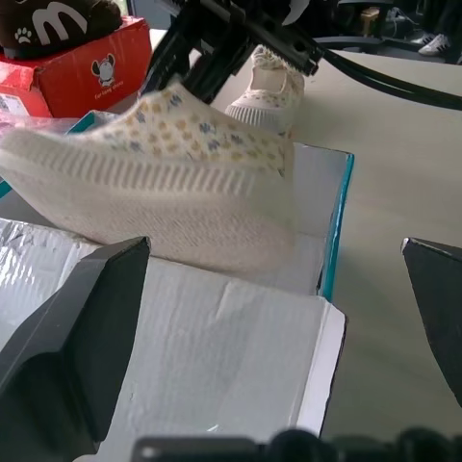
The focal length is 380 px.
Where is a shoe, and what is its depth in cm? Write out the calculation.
Pixel: (176, 173)
Endpoints: (12, 132), (293, 201)
Size in the image = sqrt((293 - 12)^2 + (201 - 132)^2) = 289 px
Physical size ≈ 12.9 cm
Distance = focal length * physical size / size in the image = 380 * 12.9 / 289 = 17.0 cm
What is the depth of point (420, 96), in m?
0.200
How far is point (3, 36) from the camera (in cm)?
37.9
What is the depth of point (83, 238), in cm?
19.2
